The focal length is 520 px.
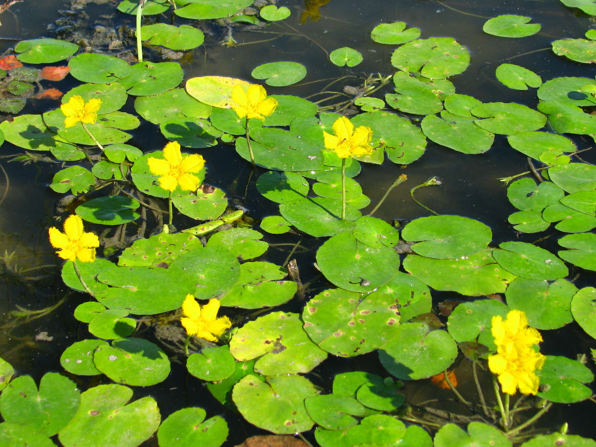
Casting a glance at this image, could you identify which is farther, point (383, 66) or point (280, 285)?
point (383, 66)

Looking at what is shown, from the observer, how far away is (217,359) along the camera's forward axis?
2.14m

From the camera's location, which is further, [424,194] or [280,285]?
[424,194]

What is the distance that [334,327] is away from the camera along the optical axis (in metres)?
2.22

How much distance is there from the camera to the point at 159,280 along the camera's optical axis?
2.36 meters

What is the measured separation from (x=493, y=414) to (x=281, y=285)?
1.01 meters

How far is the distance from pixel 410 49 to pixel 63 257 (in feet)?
9.21

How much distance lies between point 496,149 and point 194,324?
216 cm

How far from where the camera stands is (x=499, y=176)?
3.01 meters

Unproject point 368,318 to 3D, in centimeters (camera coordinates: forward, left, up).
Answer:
(225, -30, -41)

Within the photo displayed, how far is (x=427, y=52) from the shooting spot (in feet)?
12.3

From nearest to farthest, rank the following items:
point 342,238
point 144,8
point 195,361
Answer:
point 195,361, point 342,238, point 144,8

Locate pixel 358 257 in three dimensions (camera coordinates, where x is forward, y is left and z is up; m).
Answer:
(2.49, -0.29, -0.16)

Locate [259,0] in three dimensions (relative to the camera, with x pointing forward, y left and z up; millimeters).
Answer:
(4240, 320, 1845)

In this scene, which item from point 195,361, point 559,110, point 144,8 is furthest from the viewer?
point 144,8

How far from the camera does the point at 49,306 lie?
7.70 ft

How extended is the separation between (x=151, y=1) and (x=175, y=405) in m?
3.35

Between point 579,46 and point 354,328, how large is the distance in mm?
3033

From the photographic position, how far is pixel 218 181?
2911 millimetres

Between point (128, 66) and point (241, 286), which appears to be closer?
point (241, 286)

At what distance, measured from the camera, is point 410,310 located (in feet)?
7.57

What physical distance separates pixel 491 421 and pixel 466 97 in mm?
2113

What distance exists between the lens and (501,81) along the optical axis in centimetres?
357
